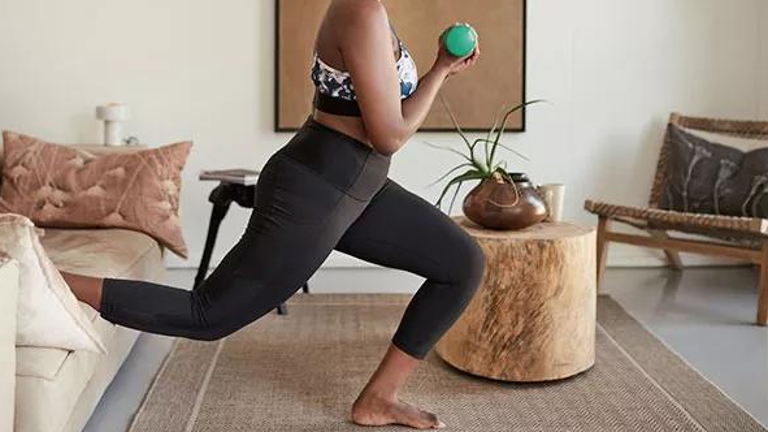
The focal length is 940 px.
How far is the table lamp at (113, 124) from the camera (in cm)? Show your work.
Opposite edges: (110, 102), (110, 147)
Physical size ~ 20.3 cm
Size in the image = 147 - 102 = 45 px
Distance from the camera = focal length * physical size / size in the image = 940 * 20.3 / 45 = 424.0 cm
